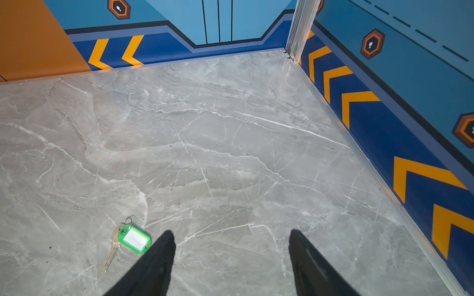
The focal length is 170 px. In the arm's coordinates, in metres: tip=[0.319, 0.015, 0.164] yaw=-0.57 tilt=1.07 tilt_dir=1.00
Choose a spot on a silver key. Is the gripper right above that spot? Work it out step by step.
Silver key: at (116, 244)
Where the gripper would land: (230, 253)
Gap right in the picture ≈ -0.156 m
Gap up in the picture ≈ 0.012 m
Picture right, in the arm's axes = (cos(yaw), sin(yaw)) = (cos(-0.57), sin(-0.57)) = (0.842, -0.540)
Picture up, in the arm's axes = (-sin(yaw), cos(yaw)) = (0.540, 0.842)
Move = gap right × picture right + gap up × picture up = -0.156 × (0.842, -0.540) + 0.012 × (0.540, 0.842) = (-0.125, 0.094) m
New position = tip + move = (0.319, 0.015) + (-0.125, 0.094) = (0.194, 0.109) m
Length of the move = √((-0.125)² + 0.094²) = 0.156 m
Lined up (within 0.02 m)? 0.156 ≥ 0.02, so no
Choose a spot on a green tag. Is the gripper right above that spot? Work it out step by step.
Green tag: at (132, 237)
Where the gripper would land: (230, 253)
Gap right in the picture ≈ -0.136 m
Gap up in the picture ≈ 0.018 m
Picture right, in the arm's axes = (cos(yaw), sin(yaw)) = (cos(-0.57), sin(-0.57)) = (0.842, -0.540)
Picture up, in the arm's axes = (-sin(yaw), cos(yaw)) = (0.540, 0.842)
Move = gap right × picture right + gap up × picture up = -0.136 × (0.842, -0.540) + 0.018 × (0.540, 0.842) = (-0.105, 0.089) m
New position = tip + move = (0.319, 0.015) + (-0.105, 0.089) = (0.214, 0.104) m
Length of the move = √((-0.105)² + 0.089²) = 0.138 m
Lined up (within 0.02 m)? 0.138 ≥ 0.02, so no
